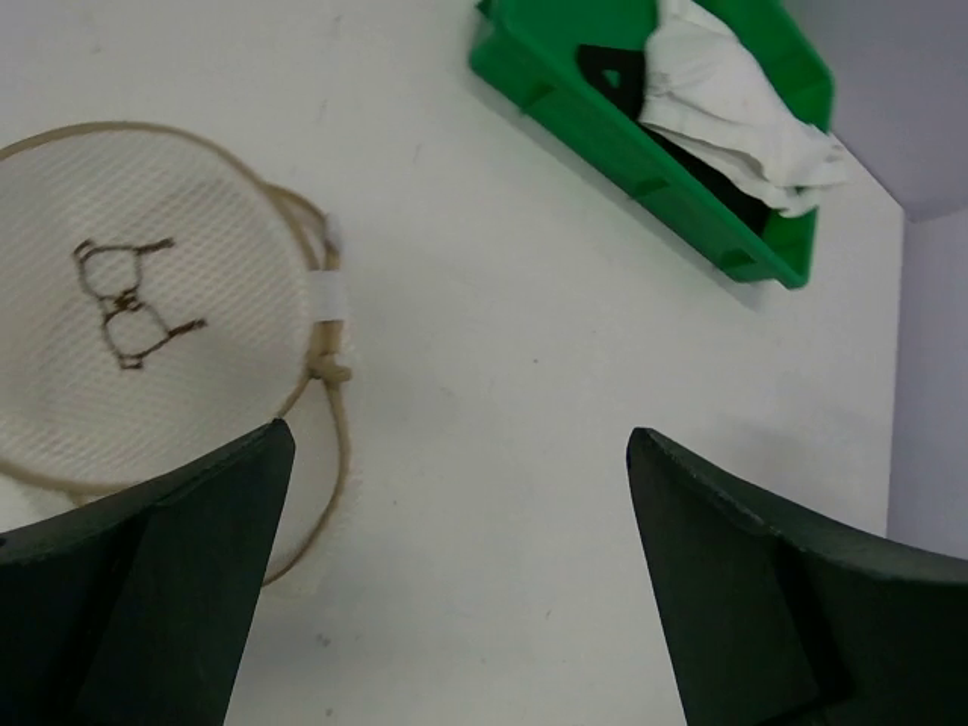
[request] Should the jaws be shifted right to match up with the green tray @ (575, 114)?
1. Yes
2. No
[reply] 1
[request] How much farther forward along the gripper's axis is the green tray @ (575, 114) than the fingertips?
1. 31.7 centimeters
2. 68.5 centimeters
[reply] 1
